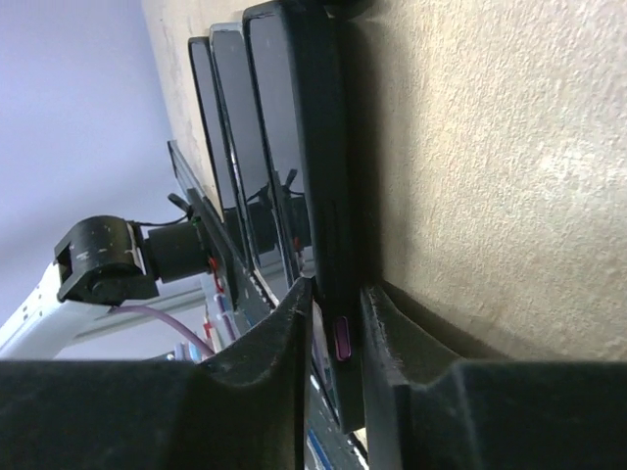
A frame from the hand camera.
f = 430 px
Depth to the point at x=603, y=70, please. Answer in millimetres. around 59 millimetres
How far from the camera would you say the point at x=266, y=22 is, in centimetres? around 12.0 centimetres
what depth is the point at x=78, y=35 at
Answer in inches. around 23.7 inches
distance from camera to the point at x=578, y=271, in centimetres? around 7.1 centimetres
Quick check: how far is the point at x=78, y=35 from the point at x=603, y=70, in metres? around 0.699 metres
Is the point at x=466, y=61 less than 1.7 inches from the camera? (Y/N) N
